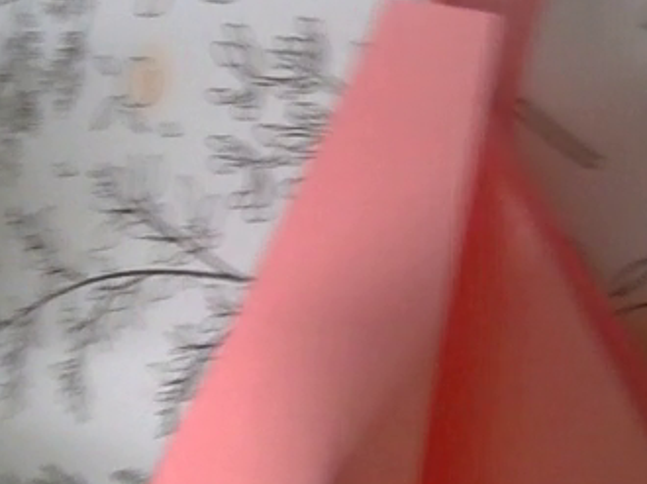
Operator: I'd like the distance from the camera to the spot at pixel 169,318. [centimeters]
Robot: Somewhere near 13.4 cm.
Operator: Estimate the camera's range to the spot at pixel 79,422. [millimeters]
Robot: Looks like 154 mm.
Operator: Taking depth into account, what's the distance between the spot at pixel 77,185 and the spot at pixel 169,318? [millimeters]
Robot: It comes to 35 mm.
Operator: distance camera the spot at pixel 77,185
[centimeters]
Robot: Estimated at 14.7 cm.
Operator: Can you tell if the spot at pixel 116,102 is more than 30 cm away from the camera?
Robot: no
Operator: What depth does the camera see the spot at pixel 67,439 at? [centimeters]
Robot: Roughly 15.7 cm.
